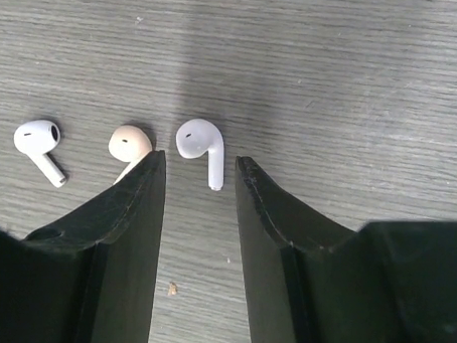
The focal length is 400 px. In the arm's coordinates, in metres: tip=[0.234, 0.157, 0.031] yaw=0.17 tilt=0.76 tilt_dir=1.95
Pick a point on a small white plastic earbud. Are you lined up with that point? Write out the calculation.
Small white plastic earbud: at (129, 145)
Where the gripper would land if it went straight down: (204, 158)
Offset right in the picture ~ -0.030 m
Offset up in the picture ~ 0.005 m
Picture right, in the arm's axes = (cos(yaw), sin(yaw)) = (cos(0.17), sin(0.17)) = (0.986, 0.169)
Picture up, in the arm's axes = (-sin(yaw), cos(yaw)) = (-0.169, 0.986)
Move = offset right * picture right + offset up * picture up = -0.030 * (0.986, 0.169) + 0.005 * (-0.169, 0.986) = (-0.030, 0.000) m
New position = tip + move = (0.234, 0.157) + (-0.030, 0.000) = (0.204, 0.157) m
Distance to move = sqrt((-0.030)**2 + 0.000**2) = 0.030 m
Lined up (within 0.02 m)? 0.030 >= 0.02, so no
